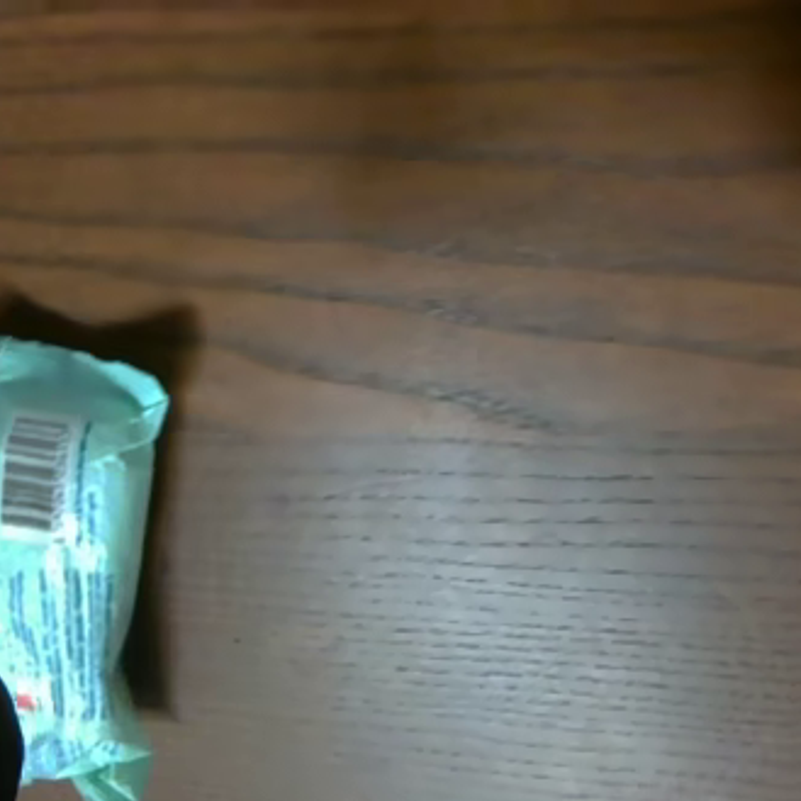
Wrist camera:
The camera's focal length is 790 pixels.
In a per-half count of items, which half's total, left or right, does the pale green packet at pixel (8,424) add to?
left
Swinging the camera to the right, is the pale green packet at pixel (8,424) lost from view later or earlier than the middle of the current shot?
earlier
